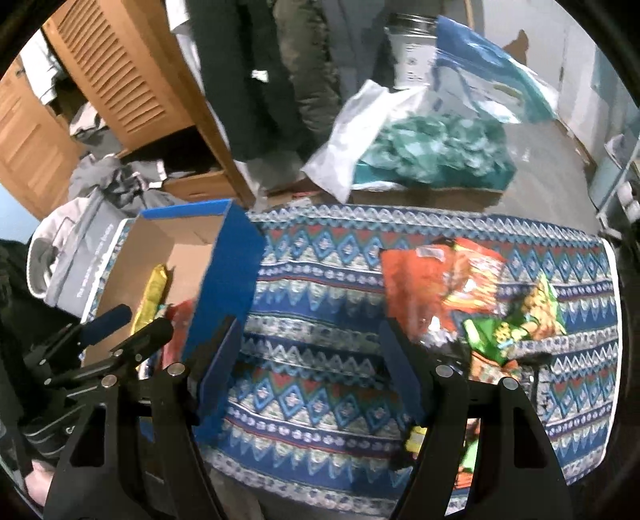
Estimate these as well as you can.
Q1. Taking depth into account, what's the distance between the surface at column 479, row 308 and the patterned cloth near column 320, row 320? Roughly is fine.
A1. 20 cm

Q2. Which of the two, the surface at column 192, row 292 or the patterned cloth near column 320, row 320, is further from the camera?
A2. the surface at column 192, row 292

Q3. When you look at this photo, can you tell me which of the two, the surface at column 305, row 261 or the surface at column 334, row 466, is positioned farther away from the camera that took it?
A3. the surface at column 305, row 261

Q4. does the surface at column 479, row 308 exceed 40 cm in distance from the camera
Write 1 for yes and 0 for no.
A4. 0

